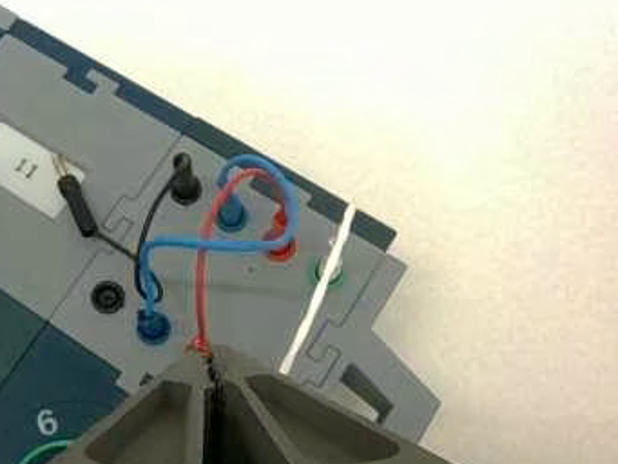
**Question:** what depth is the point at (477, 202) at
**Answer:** Estimated at 16.8 in.

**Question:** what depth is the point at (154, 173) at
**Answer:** Estimated at 12.7 in.

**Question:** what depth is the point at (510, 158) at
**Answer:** Estimated at 17.1 in.

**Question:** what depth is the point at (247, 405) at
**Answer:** Estimated at 4.2 in.

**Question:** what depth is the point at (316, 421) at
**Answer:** Estimated at 4.1 in.

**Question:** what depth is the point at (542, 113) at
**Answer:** Estimated at 17.5 in.

